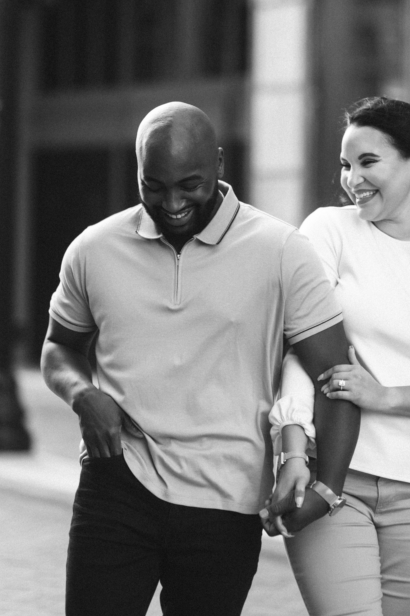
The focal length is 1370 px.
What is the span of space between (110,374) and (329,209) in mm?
760

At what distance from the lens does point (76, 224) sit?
14.7 meters

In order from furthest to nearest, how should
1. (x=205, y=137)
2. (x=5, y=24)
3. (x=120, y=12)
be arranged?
(x=120, y=12) → (x=5, y=24) → (x=205, y=137)

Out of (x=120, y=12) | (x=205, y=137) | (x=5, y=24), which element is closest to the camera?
(x=205, y=137)

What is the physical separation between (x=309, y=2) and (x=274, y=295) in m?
8.03

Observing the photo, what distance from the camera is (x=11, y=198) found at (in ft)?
32.3

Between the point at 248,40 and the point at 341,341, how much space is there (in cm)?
978

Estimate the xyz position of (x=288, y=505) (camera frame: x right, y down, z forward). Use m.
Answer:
(0.19, 0.44, 3.10)

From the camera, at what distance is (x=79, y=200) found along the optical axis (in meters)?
14.6

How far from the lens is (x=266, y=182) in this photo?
11.2m

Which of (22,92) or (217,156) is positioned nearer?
(217,156)

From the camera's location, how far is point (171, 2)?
13443 mm

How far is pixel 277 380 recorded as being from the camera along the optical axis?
3.31 m

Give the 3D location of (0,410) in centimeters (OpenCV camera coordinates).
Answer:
(-142, 71, 965)

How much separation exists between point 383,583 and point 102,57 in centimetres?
1150

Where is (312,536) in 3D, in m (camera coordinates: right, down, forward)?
(0.26, 0.54, 3.30)

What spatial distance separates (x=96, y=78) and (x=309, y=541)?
11.6 meters

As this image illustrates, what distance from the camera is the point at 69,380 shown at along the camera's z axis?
3.29m

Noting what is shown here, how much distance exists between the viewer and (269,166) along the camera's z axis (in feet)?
36.5

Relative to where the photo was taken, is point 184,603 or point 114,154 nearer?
point 184,603

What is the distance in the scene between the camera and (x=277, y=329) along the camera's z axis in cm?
323

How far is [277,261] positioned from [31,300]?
12434 millimetres
